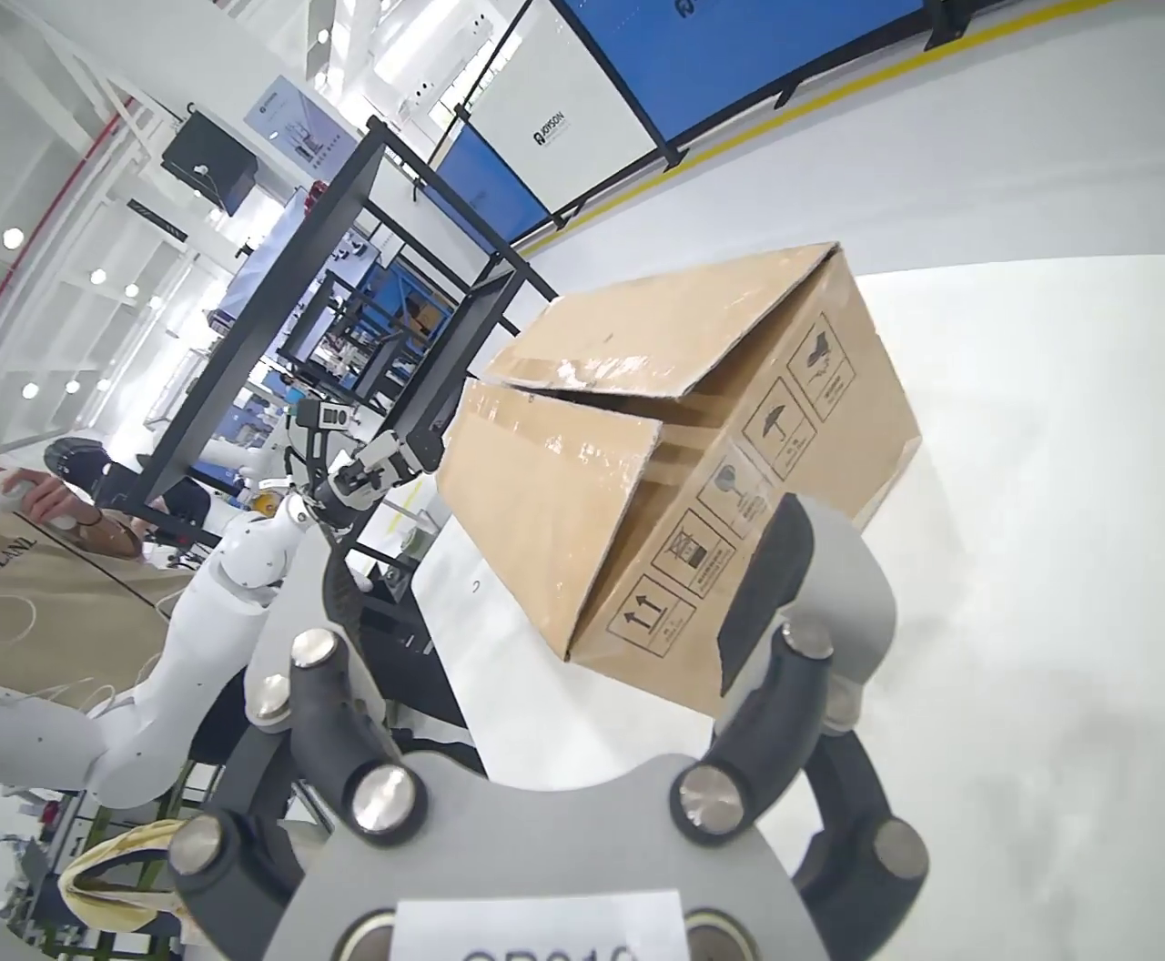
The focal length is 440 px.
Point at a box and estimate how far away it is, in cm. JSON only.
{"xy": [674, 438], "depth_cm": 23.2}
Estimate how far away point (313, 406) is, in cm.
50.8
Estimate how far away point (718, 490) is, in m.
0.212
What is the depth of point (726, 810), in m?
0.053
